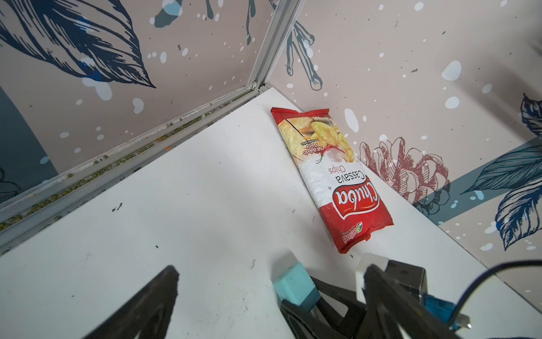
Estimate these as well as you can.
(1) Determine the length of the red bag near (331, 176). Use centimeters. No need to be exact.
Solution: 26 cm.
